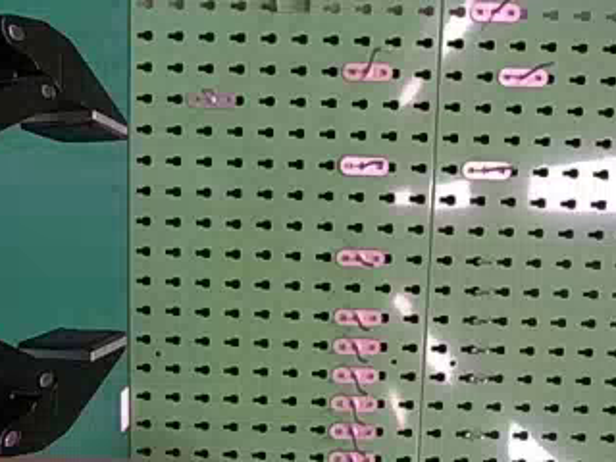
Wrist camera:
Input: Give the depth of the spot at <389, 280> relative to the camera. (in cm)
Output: About 79.2 cm
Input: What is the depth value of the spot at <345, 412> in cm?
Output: About 81.0 cm
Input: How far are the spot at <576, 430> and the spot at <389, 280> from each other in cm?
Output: About 47.7 cm
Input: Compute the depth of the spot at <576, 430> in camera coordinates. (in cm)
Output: About 81.2 cm
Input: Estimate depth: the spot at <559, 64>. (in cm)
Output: About 76.6 cm
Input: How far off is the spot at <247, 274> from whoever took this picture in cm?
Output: About 79.1 cm
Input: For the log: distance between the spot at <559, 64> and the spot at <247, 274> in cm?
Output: About 69.7 cm
